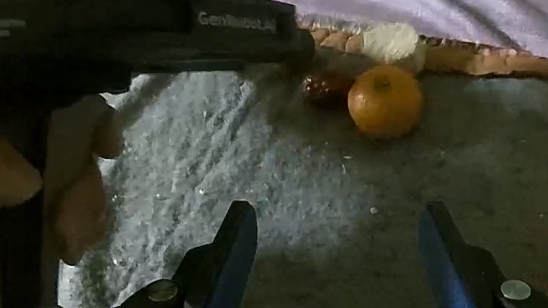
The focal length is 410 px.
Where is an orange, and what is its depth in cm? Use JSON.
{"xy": [384, 95], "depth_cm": 17.3}
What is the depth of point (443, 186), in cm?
16.5
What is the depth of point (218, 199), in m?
0.19
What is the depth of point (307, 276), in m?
0.16
